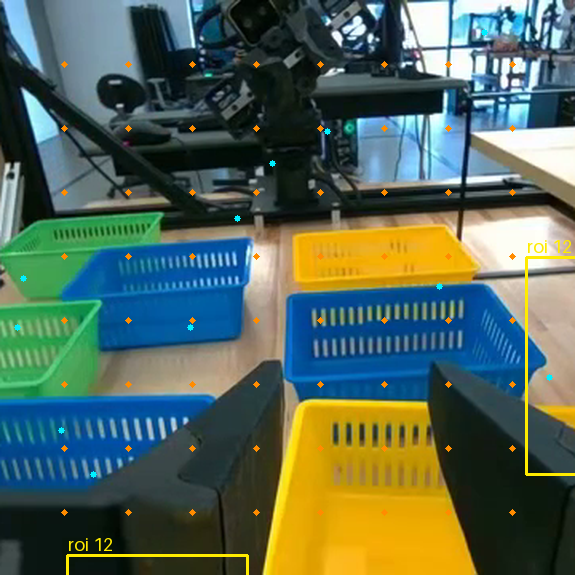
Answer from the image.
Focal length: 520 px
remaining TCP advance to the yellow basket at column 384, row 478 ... 13.3 centimetres
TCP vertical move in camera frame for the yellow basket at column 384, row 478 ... down
